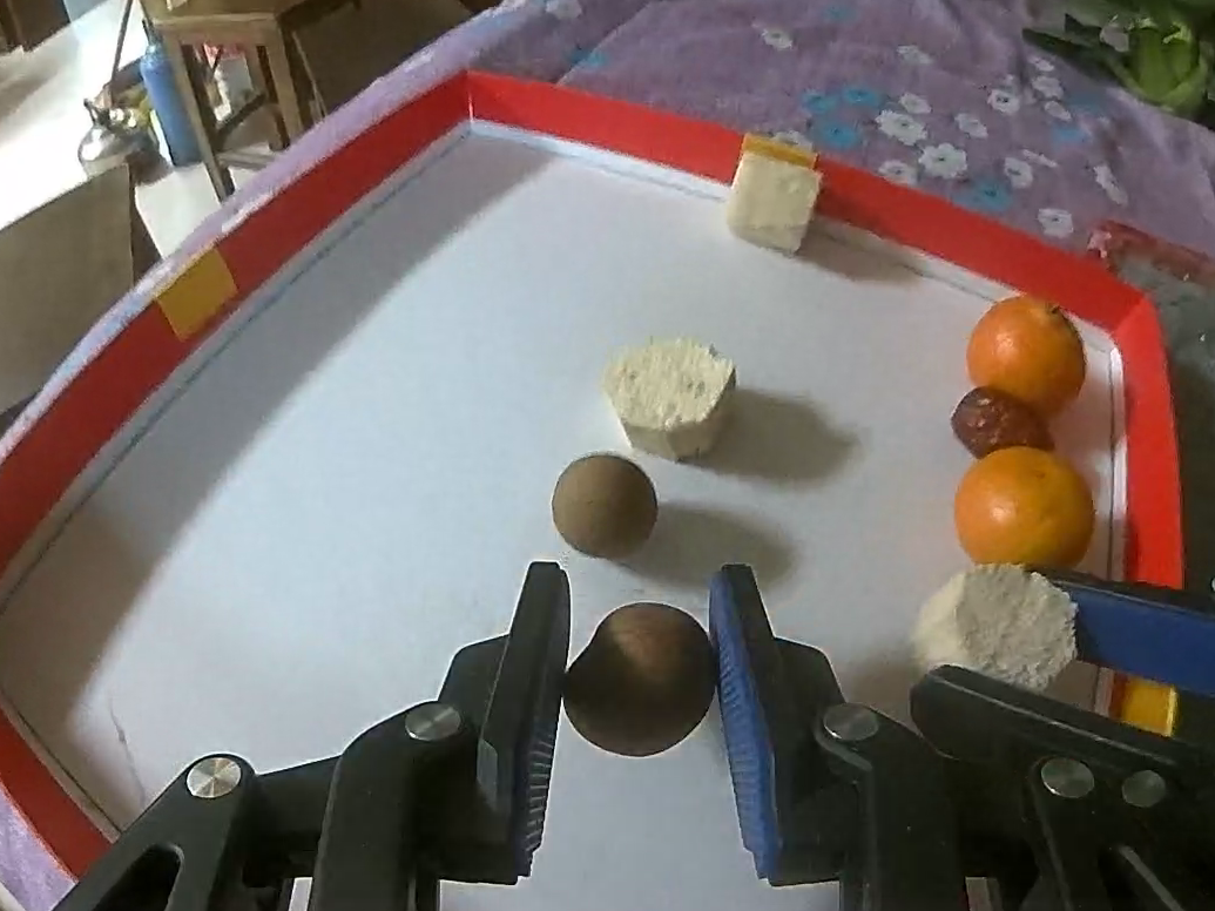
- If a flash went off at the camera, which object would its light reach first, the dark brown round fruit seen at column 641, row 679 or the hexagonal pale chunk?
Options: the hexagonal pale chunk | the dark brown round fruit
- the dark brown round fruit
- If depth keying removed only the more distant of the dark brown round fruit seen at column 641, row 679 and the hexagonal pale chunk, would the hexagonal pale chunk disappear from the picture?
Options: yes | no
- yes
